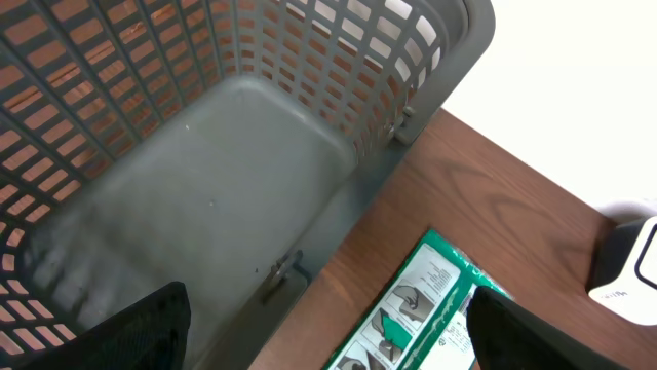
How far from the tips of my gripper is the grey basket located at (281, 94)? The grey basket located at (281, 94) lies roughly 441mm from the fingertips.
